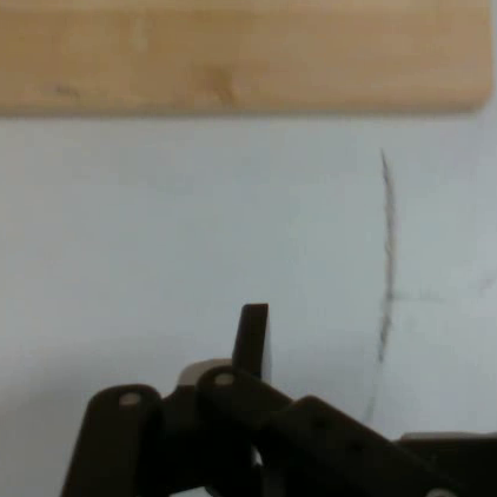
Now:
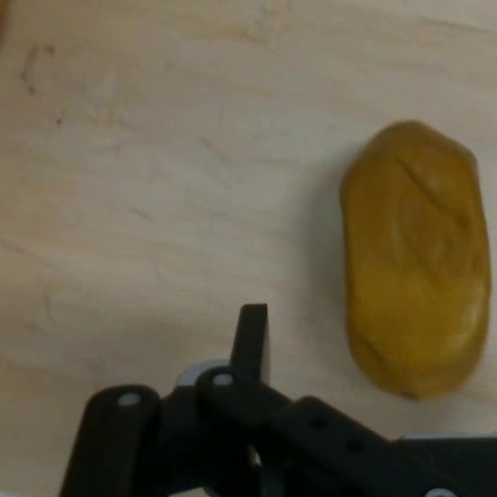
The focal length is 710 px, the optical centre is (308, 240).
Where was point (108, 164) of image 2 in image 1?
out of view
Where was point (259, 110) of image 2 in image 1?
out of view
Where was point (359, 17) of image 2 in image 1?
out of view
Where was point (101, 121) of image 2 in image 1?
out of view
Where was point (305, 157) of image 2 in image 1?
out of view
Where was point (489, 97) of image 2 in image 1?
out of view
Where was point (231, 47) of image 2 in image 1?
out of view
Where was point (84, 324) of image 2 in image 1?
out of view
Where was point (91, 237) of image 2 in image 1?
out of view
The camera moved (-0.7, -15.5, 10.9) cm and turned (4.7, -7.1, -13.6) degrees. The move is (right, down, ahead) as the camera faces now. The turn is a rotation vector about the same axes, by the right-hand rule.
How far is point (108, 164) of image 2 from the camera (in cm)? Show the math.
Same point in image 1: out of view, so can't triangulate
Depth by eye ≈ 27.4 cm
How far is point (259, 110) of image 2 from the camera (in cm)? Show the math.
Same point in image 1: out of view, so can't triangulate
Depth by eye ≈ 27.8 cm
